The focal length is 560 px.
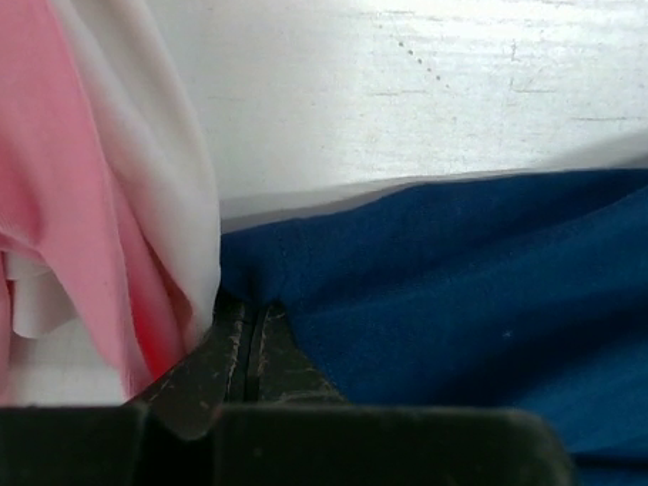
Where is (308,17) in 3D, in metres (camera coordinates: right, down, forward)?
(-0.004, -0.051, 0.127)

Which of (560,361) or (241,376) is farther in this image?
(560,361)

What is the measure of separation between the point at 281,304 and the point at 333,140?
4.4 centimetres

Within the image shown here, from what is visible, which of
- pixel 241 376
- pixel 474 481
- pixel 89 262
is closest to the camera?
pixel 474 481

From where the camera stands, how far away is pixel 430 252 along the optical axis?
148 millimetres

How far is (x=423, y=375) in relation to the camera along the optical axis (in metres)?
0.157

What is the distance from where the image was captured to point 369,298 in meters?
0.149

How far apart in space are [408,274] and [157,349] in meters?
0.067

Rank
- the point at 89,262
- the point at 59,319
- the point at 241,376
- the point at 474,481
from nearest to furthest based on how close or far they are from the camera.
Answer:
the point at 474,481 → the point at 241,376 → the point at 89,262 → the point at 59,319

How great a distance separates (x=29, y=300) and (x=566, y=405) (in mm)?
147

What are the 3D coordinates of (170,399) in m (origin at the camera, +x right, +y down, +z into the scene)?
(-0.023, 0.023, 0.082)

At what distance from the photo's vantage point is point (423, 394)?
159mm

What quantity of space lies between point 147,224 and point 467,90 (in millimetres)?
81

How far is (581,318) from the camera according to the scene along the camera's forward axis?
156 mm

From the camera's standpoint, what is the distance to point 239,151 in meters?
0.137

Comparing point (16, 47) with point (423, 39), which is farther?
point (423, 39)

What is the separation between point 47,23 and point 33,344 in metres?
0.090

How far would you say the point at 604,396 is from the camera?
0.526 ft

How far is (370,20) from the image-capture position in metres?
0.129

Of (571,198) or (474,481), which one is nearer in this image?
(474,481)

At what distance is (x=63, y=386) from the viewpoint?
0.158 metres

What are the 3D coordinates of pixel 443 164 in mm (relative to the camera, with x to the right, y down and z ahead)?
(30, -19, 143)
